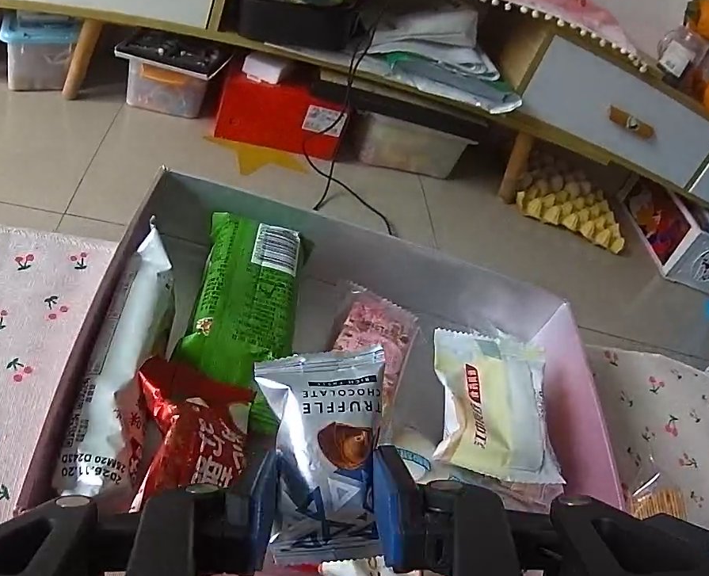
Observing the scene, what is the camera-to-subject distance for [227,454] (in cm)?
19.5

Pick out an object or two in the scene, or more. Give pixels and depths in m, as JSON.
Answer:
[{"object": "silver chocolate truffle packet", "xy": [324, 421], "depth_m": 0.142}, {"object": "cream-coloured packet", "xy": [494, 413], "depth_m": 0.272}, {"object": "red packet", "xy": [189, 432], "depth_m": 0.187}, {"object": "pink box", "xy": [585, 377], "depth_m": 0.306}, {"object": "green packet", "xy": [245, 294], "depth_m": 0.250}]

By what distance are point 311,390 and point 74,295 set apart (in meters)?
0.181

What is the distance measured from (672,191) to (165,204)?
4.364 feet

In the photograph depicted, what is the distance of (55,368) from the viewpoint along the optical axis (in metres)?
0.239

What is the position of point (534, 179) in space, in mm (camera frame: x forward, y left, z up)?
(1241, -395, 240)

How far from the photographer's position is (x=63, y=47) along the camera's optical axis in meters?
0.901

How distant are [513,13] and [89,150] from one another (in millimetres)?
802

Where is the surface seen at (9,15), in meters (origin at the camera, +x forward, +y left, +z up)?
(0.847, 0.607, 0.503)

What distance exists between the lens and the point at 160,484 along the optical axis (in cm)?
17.2

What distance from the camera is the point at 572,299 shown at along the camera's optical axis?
41.43 inches

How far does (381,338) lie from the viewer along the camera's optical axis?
281 millimetres

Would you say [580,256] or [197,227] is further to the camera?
[580,256]

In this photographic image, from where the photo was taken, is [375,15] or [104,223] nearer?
[104,223]

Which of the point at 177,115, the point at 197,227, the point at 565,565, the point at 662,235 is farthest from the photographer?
the point at 662,235

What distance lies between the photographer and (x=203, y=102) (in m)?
1.026

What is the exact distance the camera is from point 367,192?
3.425ft

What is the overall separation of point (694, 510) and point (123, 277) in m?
0.368
